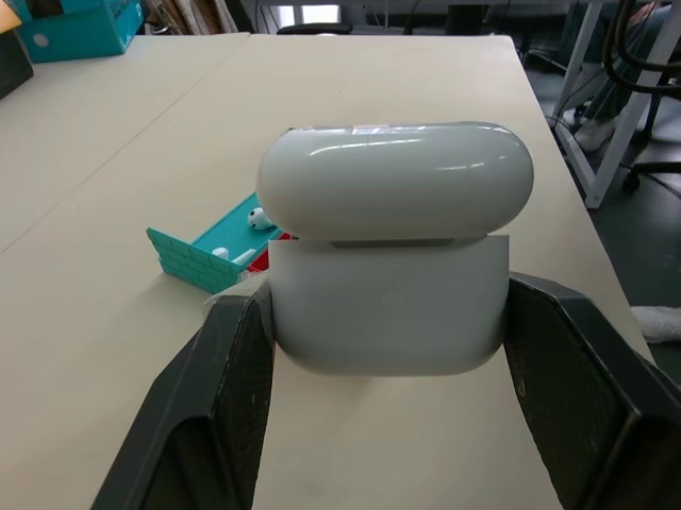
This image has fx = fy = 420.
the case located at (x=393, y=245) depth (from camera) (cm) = 8.3
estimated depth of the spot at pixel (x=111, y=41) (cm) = 65.5
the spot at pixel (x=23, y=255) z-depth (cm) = 29.4
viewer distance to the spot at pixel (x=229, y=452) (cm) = 6.2
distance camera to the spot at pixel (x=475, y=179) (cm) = 7.2
